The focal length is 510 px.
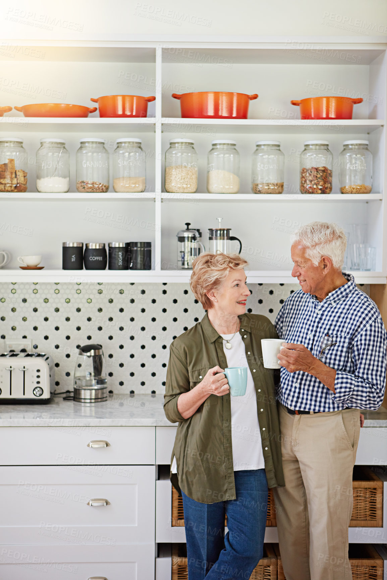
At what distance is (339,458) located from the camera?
180cm

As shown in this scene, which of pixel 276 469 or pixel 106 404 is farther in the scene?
pixel 106 404

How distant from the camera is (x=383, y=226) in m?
2.31

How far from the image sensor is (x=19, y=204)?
2547 mm

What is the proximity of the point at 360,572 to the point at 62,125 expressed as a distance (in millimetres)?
2329

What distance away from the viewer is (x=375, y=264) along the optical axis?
7.75ft

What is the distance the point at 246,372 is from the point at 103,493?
938mm

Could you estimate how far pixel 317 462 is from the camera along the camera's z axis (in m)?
1.81

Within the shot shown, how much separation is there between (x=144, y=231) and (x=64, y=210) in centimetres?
41

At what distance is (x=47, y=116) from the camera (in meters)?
2.29

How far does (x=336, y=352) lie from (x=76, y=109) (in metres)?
1.53

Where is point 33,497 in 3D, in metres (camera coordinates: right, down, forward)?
(-0.66, 0.86, 2.11)

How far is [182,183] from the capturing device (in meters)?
2.30

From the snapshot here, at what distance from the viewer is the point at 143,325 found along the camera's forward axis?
2600 millimetres

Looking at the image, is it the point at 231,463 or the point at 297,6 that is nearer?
the point at 231,463

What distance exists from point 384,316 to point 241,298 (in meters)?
0.87

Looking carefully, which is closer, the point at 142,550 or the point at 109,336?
the point at 142,550

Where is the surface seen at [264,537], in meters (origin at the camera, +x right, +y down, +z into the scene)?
(0.29, 1.02, 2.11)

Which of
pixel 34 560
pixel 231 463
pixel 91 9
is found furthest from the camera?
pixel 91 9

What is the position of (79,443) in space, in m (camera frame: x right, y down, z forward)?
(-0.47, 0.64, 2.12)

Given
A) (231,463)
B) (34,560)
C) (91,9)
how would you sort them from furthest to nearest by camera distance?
(91,9), (34,560), (231,463)

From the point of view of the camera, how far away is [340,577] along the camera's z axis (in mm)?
1821

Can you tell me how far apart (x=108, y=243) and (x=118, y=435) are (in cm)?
85
